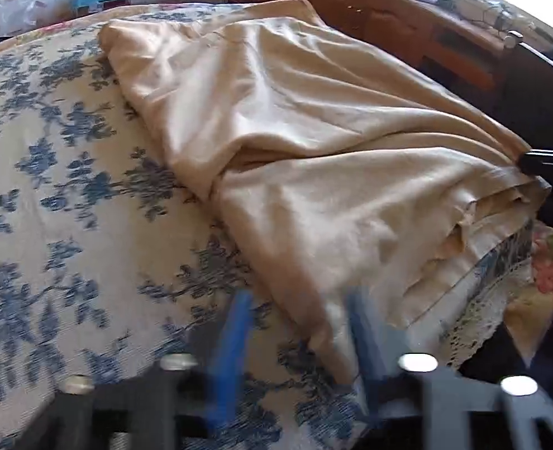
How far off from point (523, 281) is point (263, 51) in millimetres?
335

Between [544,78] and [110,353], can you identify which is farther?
[544,78]

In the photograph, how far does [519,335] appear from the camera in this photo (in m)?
0.42

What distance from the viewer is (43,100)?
22.0 centimetres

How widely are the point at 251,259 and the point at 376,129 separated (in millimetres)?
120

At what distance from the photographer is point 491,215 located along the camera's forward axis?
21.2cm

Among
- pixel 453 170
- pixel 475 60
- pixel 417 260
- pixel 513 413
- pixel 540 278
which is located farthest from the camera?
pixel 475 60

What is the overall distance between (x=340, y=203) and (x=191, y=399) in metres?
0.12

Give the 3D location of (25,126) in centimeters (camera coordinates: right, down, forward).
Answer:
(-18.6, -7.0, 19.7)

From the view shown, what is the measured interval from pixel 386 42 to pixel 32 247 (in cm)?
148.3

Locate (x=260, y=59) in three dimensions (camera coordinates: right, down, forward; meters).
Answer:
(-0.014, -0.130, 0.250)

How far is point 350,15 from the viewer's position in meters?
1.33

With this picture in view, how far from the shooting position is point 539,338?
0.41 meters

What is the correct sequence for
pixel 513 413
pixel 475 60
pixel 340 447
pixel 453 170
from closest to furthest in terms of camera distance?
pixel 513 413 < pixel 340 447 < pixel 453 170 < pixel 475 60

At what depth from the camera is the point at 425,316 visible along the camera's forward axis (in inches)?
6.42

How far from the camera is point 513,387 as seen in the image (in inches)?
2.32

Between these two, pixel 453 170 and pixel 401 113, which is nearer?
pixel 453 170

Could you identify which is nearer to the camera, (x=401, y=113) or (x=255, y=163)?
(x=255, y=163)

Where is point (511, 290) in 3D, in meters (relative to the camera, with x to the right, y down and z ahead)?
(0.224, 0.065, 0.271)

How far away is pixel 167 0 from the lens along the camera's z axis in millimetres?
1697

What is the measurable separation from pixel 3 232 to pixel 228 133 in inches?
5.43

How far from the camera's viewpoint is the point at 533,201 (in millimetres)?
241

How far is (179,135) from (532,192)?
28.5 cm
